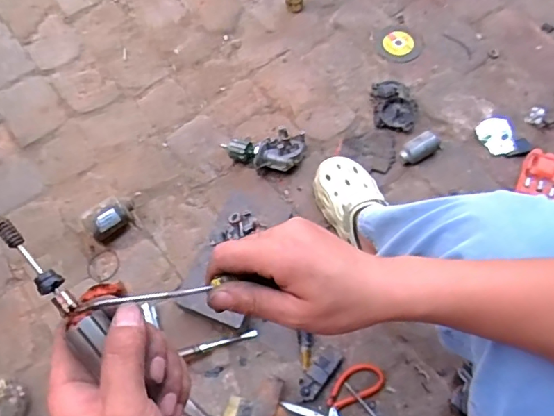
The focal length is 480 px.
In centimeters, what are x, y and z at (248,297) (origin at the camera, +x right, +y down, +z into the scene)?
(-1.8, 5.7, 30.6)

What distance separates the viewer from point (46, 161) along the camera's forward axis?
0.982 metres

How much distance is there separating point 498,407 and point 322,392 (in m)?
0.399

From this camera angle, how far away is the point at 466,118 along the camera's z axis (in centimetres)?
94.7

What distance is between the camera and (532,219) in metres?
0.384

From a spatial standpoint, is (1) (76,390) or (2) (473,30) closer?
(1) (76,390)

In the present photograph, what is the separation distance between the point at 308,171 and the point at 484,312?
64.5 centimetres

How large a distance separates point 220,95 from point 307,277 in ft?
2.554

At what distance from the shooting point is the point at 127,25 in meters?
1.101

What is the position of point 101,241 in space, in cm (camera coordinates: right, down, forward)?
(-31.4, 6.1, 89.9)

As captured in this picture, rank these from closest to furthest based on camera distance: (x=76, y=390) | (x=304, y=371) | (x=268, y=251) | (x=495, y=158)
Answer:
(x=76, y=390), (x=268, y=251), (x=304, y=371), (x=495, y=158)

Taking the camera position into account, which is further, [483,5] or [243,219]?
[483,5]

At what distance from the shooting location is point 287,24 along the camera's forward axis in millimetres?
1076

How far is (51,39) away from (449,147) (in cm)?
87.0

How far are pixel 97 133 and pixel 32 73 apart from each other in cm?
21.0

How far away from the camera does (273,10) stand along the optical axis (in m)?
1.091

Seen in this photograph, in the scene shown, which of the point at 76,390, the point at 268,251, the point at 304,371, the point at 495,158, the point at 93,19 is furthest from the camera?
the point at 93,19

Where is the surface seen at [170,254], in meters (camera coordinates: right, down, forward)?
(-0.192, 0.085, 0.894)

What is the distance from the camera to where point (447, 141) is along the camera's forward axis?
92.1cm

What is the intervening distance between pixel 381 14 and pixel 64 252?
0.813 metres

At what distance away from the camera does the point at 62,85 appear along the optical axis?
1.035 m

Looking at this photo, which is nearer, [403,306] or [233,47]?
[403,306]

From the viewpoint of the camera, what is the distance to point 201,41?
3.529 ft
